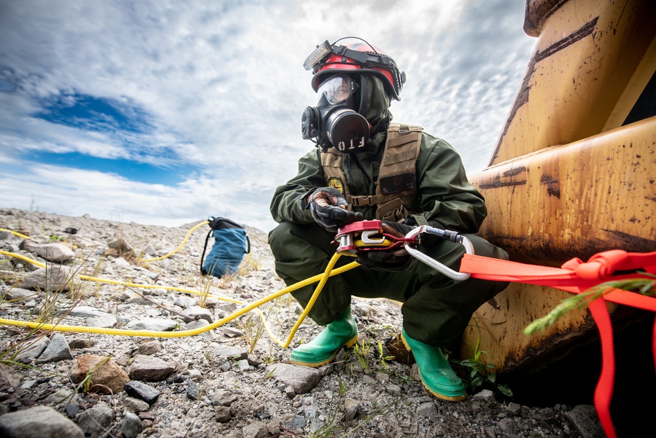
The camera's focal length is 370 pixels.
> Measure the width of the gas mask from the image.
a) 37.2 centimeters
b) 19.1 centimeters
b
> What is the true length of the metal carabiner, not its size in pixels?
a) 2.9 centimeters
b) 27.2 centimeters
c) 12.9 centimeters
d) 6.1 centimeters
c
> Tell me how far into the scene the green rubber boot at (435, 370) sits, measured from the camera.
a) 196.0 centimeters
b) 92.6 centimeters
b
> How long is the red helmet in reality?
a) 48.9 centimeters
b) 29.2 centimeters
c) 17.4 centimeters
b
